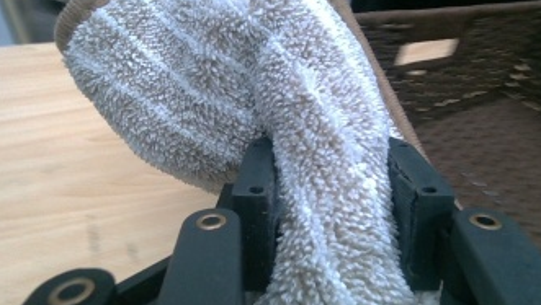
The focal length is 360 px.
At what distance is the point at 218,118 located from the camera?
110mm

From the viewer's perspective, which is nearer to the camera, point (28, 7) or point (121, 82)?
point (121, 82)

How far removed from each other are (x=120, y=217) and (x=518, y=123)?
409 mm

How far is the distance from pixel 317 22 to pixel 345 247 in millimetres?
63

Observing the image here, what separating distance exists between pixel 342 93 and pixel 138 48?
69mm

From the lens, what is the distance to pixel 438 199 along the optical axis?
7.4cm

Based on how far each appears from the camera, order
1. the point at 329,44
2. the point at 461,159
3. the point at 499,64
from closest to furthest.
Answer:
the point at 329,44
the point at 461,159
the point at 499,64

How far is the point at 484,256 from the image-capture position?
6.0cm

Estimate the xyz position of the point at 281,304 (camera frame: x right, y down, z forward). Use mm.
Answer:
(3, 32, 75)

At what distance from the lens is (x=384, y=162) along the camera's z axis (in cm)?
9.0

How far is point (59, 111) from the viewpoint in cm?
32.2

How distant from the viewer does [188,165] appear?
4.57 inches

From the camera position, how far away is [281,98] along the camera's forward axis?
0.094 metres

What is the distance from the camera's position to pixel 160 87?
0.385 feet

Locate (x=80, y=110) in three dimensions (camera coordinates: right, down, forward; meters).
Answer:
(-0.169, -0.038, 0.326)

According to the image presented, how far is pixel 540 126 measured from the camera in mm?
377

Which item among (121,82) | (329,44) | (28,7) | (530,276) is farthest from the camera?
(28,7)

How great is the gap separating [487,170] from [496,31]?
142mm

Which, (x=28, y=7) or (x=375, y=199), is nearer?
(x=375, y=199)

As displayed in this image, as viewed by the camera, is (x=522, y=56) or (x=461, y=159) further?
(x=522, y=56)

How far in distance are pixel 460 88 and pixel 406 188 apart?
13.64 inches

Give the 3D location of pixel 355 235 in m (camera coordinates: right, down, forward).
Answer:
(0.019, 0.018, 0.078)
